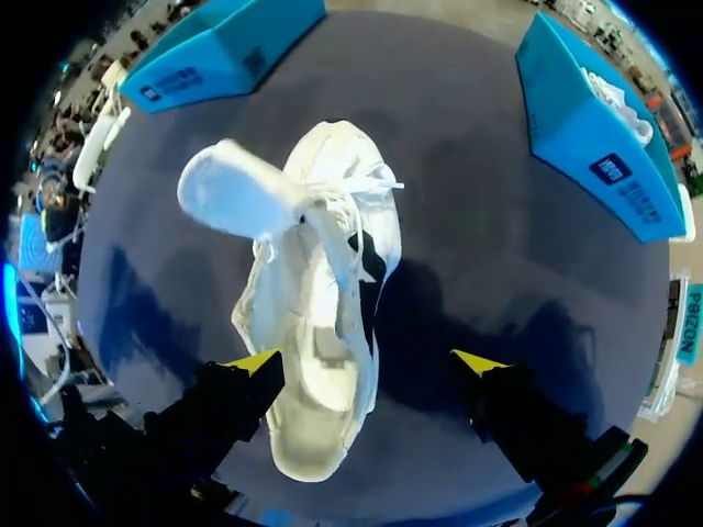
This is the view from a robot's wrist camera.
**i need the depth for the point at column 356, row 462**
The distance from the camera to the point at column 356, row 462 is 209 mm.

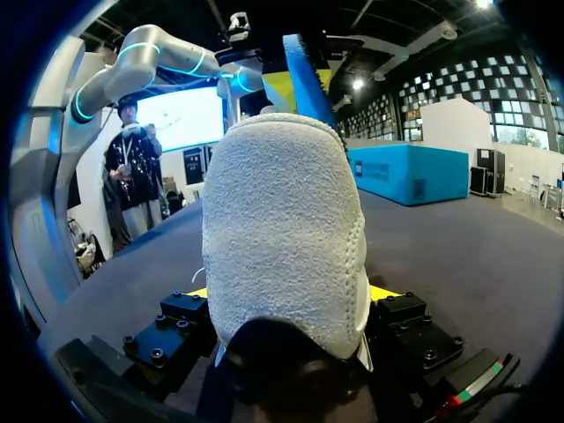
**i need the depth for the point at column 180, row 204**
The distance from the camera to the point at column 180, row 204 is 3468 mm.

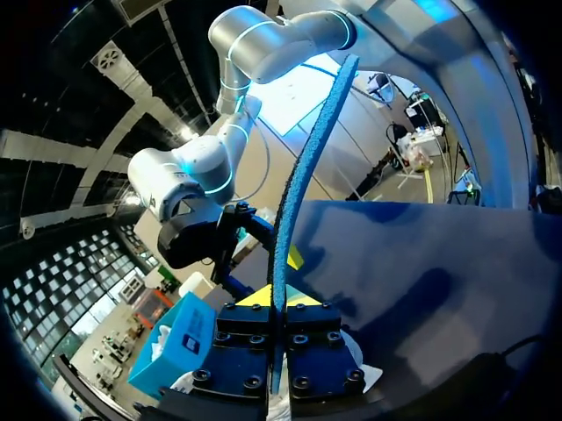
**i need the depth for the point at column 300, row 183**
The distance from the camera to the point at column 300, row 183 is 77 mm.

